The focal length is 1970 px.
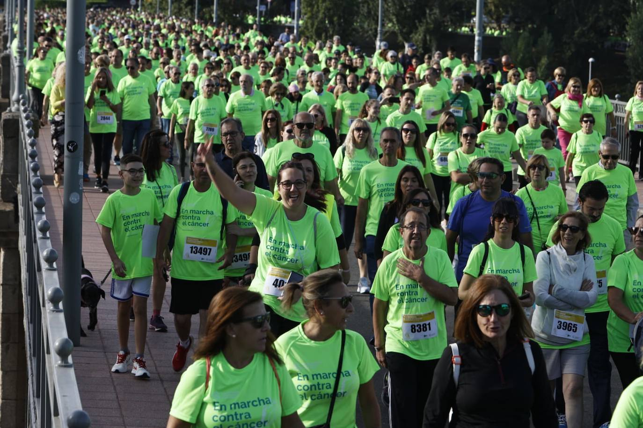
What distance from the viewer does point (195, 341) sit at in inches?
615

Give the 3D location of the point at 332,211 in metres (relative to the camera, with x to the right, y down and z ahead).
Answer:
(0.07, -0.02, 13.47)

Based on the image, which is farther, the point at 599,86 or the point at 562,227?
the point at 599,86

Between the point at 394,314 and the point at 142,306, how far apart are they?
10.0 ft

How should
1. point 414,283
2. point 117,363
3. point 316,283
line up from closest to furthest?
point 316,283
point 414,283
point 117,363

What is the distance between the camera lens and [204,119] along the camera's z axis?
1045 inches

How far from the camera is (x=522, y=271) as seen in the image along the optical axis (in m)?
12.7

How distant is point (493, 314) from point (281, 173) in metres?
3.10

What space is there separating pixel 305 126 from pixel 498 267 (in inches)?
224

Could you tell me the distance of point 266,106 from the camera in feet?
90.9

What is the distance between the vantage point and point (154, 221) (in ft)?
48.2

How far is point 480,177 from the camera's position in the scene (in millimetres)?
14467

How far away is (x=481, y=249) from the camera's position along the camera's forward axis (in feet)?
41.5

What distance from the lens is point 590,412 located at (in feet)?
46.6

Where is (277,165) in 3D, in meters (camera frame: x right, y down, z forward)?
(-0.41, -0.45, 18.35)

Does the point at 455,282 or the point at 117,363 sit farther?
the point at 117,363

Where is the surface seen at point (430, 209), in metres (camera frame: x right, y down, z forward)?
(0.75, -0.03, 13.54)

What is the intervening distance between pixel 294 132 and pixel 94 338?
3.75 m

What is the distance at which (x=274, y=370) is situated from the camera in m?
8.00

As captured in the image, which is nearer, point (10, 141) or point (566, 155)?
point (10, 141)

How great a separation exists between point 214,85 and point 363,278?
8.16 meters

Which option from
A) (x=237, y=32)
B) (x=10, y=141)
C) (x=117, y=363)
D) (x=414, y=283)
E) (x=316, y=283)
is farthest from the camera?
(x=237, y=32)

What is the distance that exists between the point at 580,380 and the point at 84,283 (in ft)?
15.3
